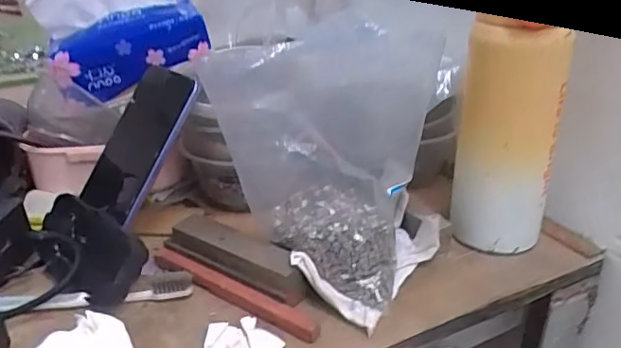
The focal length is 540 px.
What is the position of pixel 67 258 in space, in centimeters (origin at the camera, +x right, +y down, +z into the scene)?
(-18.9, 6.6, 42.0)

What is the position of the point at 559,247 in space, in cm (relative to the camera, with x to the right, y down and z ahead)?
(19.5, 5.7, 42.2)

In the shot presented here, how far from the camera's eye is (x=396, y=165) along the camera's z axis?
16.57 inches

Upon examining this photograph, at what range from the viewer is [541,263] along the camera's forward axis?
1.332 feet

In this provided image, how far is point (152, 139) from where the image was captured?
0.516 m

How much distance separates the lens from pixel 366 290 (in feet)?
1.207

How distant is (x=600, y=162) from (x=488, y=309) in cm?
14.8

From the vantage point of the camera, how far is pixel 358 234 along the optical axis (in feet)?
1.193

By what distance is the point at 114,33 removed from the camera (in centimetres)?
49.5

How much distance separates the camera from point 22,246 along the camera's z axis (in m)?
0.411

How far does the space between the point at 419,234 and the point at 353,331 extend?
98 millimetres

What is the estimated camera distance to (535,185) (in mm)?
401

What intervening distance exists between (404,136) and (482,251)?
110 millimetres

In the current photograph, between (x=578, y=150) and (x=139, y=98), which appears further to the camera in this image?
(x=139, y=98)

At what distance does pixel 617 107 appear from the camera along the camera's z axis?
0.385 m

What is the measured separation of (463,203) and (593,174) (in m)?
0.102

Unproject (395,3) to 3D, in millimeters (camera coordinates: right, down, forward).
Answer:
(98, -198, 626)

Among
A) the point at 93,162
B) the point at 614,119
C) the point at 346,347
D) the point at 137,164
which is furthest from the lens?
the point at 137,164

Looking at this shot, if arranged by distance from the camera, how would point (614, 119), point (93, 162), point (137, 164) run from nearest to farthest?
point (614, 119), point (93, 162), point (137, 164)

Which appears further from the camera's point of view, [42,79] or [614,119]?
[42,79]

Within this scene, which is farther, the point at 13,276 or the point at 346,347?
the point at 13,276

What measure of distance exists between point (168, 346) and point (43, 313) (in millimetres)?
98

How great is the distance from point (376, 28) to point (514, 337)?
0.361m
